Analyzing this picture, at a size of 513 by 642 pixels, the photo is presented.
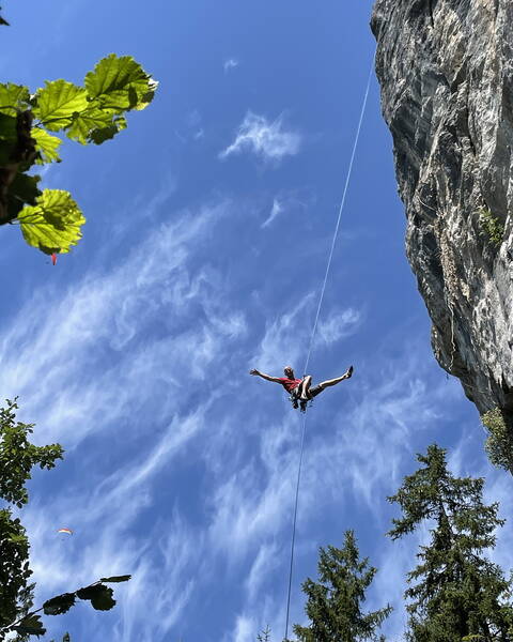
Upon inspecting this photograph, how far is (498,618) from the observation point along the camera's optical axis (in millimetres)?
16062

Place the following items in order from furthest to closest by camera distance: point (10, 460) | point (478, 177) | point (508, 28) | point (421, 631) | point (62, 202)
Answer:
point (421, 631)
point (478, 177)
point (508, 28)
point (10, 460)
point (62, 202)

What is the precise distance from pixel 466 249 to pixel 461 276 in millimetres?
1215

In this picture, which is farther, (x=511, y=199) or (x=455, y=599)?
(x=455, y=599)

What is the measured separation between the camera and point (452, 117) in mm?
15516

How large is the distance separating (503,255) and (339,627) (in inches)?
512

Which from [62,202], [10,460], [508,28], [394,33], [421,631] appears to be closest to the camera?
[62,202]

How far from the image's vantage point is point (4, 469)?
7.25m

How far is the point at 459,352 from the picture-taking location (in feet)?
61.1

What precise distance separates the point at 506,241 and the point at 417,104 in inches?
290

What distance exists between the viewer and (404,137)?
63.3 feet

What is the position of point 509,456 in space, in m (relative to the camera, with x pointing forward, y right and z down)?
(14.57, 6.59, 3.52)

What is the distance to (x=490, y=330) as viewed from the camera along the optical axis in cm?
1403

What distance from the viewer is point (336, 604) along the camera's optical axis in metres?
18.9

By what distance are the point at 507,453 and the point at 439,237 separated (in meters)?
6.82

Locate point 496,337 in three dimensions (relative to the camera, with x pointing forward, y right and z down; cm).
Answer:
(1342, 576, 40)

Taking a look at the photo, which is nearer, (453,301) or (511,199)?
(511,199)

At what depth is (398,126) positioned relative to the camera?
19344mm

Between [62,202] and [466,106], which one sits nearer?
[62,202]

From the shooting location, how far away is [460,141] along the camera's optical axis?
50.2ft

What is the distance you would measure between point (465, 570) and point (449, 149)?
13087 millimetres

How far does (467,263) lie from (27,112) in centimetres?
1541

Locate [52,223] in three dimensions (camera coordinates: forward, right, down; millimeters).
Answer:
(1283, -467, -224)
